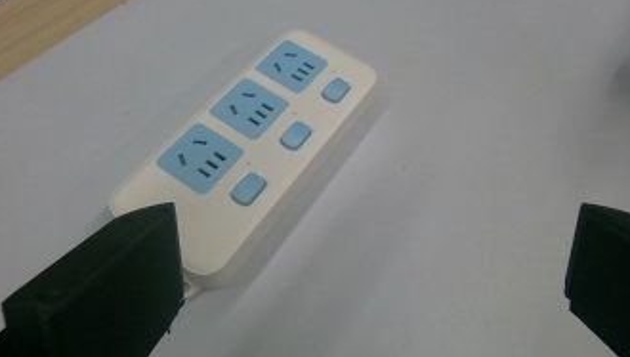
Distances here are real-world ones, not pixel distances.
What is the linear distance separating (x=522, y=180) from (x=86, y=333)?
26.8 centimetres

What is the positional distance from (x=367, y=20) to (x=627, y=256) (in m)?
0.29

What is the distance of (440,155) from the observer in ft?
0.89

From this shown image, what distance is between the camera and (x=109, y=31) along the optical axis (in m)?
0.30

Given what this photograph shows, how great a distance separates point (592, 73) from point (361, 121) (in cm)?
19.7

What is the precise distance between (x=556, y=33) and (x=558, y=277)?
0.21 meters

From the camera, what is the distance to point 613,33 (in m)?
0.34

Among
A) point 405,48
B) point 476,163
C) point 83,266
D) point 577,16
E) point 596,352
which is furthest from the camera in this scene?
point 577,16

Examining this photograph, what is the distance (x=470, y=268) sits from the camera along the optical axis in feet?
0.77

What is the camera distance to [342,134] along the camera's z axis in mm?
261

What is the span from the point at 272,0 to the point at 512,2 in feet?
0.68

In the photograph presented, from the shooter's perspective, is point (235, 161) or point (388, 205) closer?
point (235, 161)

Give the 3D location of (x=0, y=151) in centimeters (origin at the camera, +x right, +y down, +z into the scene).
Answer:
(-18.6, -1.6, 25.4)

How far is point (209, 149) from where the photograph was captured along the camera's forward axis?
228 mm

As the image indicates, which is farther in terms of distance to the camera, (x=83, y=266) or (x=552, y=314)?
(x=552, y=314)

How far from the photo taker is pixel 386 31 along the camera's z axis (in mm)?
325

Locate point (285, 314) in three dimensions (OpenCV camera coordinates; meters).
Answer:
(-0.015, 0.072, 0.218)

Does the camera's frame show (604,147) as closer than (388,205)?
No

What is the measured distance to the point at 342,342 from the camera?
0.695 ft

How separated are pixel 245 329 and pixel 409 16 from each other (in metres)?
0.27

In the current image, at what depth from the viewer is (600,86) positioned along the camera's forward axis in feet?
1.02

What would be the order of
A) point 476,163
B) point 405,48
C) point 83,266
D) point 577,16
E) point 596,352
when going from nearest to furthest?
1. point 83,266
2. point 596,352
3. point 476,163
4. point 405,48
5. point 577,16

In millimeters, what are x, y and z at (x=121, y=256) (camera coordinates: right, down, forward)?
(-32, 13, 69)
